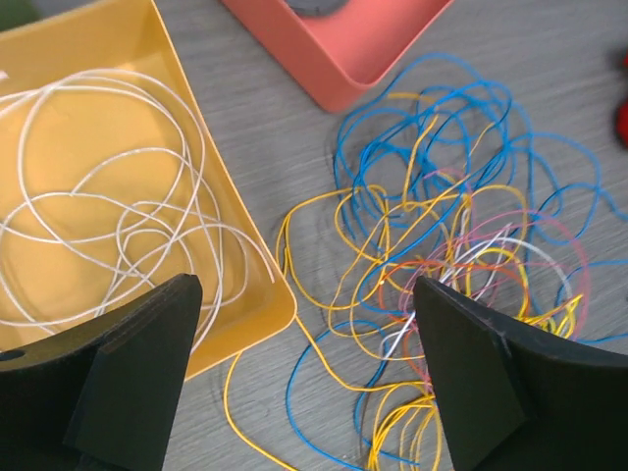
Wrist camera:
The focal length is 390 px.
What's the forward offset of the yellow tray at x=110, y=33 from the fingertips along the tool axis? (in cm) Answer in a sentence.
Only counting the approach direction, the yellow tray is forward of the fingertip plane by 14.3 centimetres.
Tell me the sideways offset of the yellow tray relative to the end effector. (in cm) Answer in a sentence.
Seen from the wrist camera, the yellow tray is offset from the fingertips by 11.0 centimetres left.
